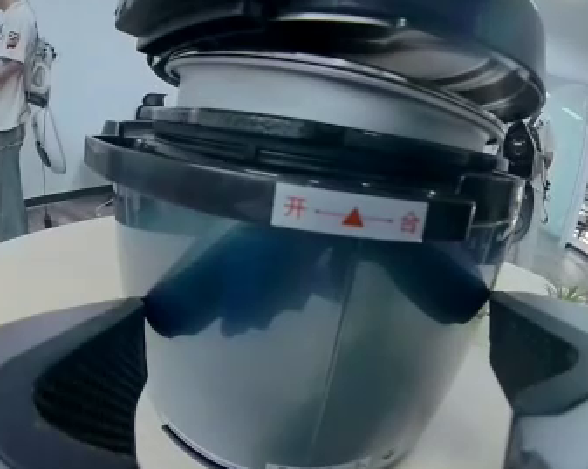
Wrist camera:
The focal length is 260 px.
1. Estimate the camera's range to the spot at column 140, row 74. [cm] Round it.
253 cm
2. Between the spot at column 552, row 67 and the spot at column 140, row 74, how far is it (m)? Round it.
5.41 m
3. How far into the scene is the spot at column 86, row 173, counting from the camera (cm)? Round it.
244 cm
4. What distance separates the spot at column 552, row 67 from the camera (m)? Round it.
2.07 m
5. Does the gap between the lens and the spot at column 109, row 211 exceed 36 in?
yep
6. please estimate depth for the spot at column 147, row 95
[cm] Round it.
263 cm
